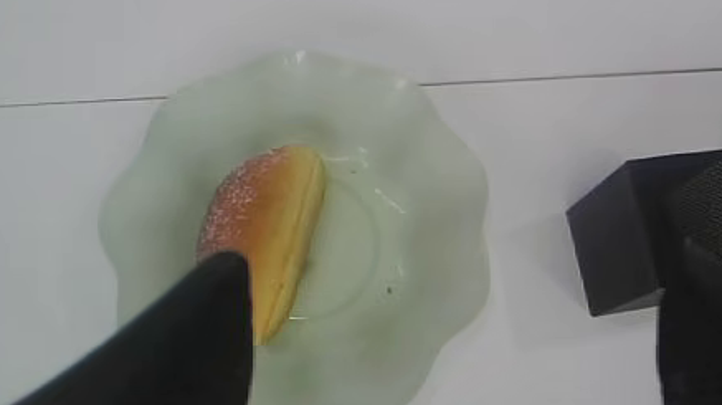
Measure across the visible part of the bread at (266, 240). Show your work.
Actual size ≈ 6.0 cm
Endpoints: (203, 221), (306, 252)
Size in pixels = √((306 − 203)² + (252 − 221)²) = 108 px
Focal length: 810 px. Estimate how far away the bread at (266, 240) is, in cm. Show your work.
Distance from the camera = focal length × actual size ÷ size in pixels = 810 × 6.0 ÷ 108 = 45.0 cm
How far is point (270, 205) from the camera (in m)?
0.46
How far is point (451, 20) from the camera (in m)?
0.60
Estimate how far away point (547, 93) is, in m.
0.59
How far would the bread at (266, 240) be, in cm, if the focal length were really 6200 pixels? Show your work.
Distance from the camera = focal length × actual size ÷ size in pixels = 6200 × 6.0 ÷ 108 = 344.4 cm
